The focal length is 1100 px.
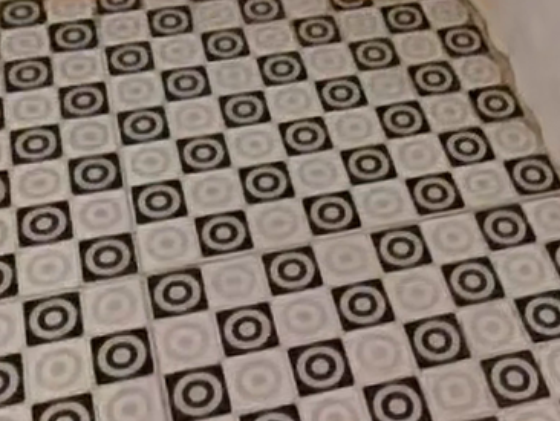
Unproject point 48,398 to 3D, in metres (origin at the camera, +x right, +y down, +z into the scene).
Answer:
(-0.128, 0.103, 0.635)

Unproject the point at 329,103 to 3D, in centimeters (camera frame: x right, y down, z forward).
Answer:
(3.6, -7.7, 78.2)

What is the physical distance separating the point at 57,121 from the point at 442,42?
0.947ft

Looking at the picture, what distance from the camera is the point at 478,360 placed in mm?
648

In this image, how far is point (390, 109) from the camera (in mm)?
777

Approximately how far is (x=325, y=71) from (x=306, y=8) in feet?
0.231

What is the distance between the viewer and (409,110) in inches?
30.52

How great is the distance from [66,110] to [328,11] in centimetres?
21.4

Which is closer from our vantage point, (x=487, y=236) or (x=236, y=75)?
(x=487, y=236)

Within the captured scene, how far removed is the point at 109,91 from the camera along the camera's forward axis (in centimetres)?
79.2

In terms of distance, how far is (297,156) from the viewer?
74.9 centimetres

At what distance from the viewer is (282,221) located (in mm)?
716

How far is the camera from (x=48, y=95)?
0.790m

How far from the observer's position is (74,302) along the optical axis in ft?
2.222

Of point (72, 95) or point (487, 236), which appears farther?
point (72, 95)

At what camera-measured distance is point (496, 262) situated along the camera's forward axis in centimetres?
69.1

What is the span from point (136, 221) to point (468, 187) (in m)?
0.220

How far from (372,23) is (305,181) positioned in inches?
6.59

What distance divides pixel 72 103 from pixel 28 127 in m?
0.037

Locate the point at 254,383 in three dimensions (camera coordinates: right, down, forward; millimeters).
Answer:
(-14, 98, 640)
